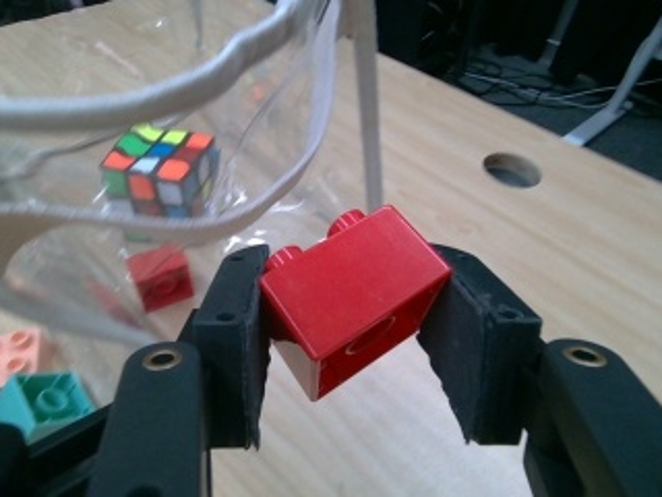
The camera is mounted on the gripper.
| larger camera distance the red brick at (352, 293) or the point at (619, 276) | the point at (619, 276) |
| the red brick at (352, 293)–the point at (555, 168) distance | 0.382m |
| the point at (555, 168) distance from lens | 0.404m |
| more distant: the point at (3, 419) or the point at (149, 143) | the point at (149, 143) |
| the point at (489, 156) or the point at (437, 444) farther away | the point at (489, 156) |
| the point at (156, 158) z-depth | 0.274m |
